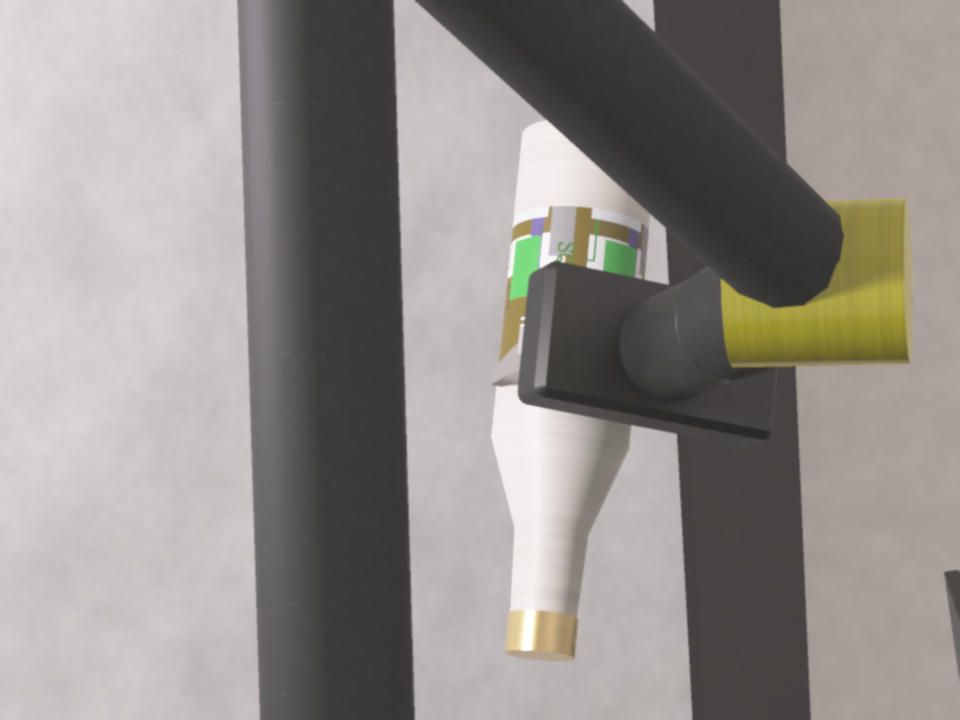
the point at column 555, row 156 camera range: 1167 mm.
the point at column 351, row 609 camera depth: 762 mm.
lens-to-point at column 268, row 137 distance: 761 mm.
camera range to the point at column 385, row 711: 768 mm.
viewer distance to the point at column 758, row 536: 3400 mm.
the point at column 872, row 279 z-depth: 933 mm.
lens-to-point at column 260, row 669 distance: 779 mm.
